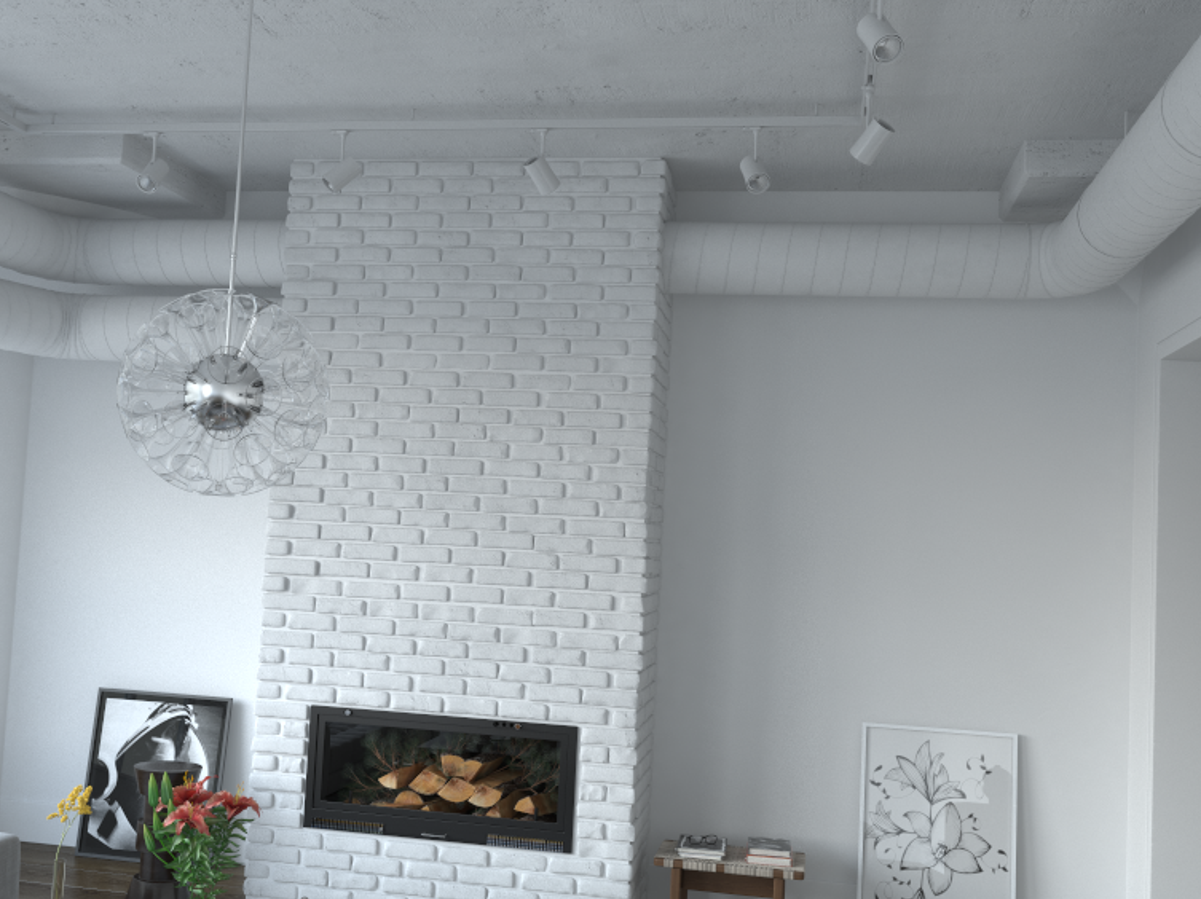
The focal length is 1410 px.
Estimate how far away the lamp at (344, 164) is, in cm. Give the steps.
Edge pixels: (348, 132), (325, 188)
Actual size ≈ 23.3 cm
Apparent size = sqrt((348 - 325)^2 + (188 - 132)^2) = 61 px
Distance from the camera = focal length * actual size / apparent size = 1410 * 23.3 / 61 = 538.6 cm
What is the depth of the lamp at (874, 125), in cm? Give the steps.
Edge pixels: (873, 74), (856, 160)
Actual size ≈ 28.6 cm
Apparent size = sqrt((873 - 856)^2 + (160 - 74)^2) = 88 px
Distance from the camera = focal length * actual size / apparent size = 1410 * 28.6 / 88 = 458.2 cm
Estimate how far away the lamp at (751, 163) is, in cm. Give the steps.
Edge pixels: (753, 128), (768, 189)
Actual size ≈ 22.9 cm
Apparent size = sqrt((768 - 753)^2 + (189 - 128)^2) = 63 px
Distance from the camera = focal length * actual size / apparent size = 1410 * 22.9 / 63 = 512.5 cm
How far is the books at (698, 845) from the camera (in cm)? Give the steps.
Edge pixels: (679, 845), (725, 848)
Actual size ≈ 19.2 cm
Apparent size = sqrt((725 - 679)^2 + (848 - 845)^2) = 46 px
Distance from the camera = focal length * actual size / apparent size = 1410 * 19.2 / 46 = 588.5 cm
